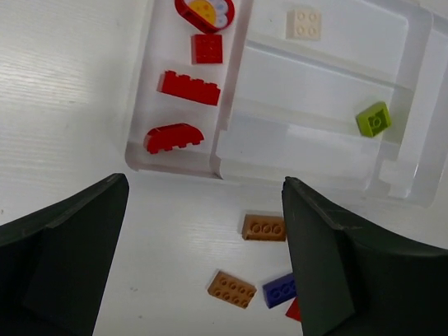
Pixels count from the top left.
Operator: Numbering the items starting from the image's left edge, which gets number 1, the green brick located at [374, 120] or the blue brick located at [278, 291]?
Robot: The blue brick.
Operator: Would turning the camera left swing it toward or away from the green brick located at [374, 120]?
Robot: Away from.
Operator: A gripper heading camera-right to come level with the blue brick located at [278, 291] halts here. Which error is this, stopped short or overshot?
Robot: Stopped short.
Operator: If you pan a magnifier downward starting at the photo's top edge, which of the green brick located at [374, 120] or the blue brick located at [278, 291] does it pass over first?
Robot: The green brick.
